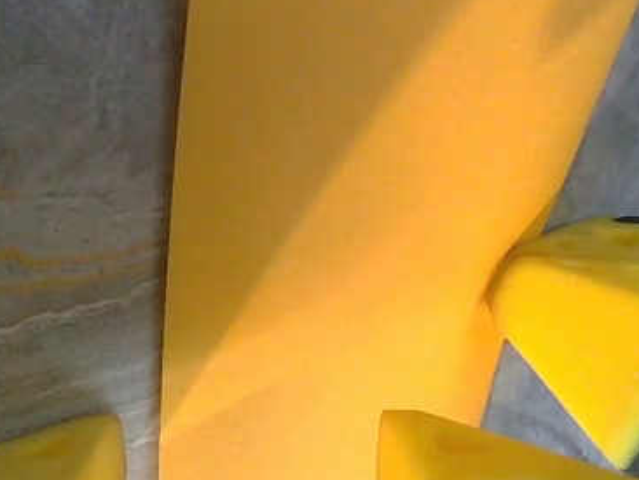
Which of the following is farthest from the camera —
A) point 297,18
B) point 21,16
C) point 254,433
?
point 254,433

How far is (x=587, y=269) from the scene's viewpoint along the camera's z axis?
14.2 cm

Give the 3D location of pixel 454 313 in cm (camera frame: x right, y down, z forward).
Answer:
(2.7, 1.5, 14.7)

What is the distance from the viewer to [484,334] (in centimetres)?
16.4

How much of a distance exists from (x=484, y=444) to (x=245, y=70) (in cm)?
5.1

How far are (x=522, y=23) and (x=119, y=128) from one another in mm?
74

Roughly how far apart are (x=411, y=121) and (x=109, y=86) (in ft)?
0.170

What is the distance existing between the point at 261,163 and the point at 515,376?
0.130 metres

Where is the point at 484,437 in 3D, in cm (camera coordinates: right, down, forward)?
(1.9, 2.3, 8.4)

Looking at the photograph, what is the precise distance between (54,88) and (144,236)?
2.3 cm

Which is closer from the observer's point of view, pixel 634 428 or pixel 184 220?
pixel 184 220

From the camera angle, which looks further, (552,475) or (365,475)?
(365,475)

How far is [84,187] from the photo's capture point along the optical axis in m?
0.071

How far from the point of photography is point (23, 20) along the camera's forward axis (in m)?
0.058

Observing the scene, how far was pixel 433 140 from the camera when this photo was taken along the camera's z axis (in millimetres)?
112

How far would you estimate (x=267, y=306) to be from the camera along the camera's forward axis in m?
0.102

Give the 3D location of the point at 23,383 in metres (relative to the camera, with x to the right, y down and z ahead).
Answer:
(-0.034, 0.017, 0.077)

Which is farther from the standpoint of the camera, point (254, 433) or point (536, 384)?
point (536, 384)

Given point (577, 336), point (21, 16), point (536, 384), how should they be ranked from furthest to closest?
point (536, 384) > point (577, 336) > point (21, 16)

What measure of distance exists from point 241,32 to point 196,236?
0.026 meters

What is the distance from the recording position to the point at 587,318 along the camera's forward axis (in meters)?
0.138

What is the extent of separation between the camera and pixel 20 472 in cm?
7.2

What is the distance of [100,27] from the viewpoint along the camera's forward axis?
0.209 ft
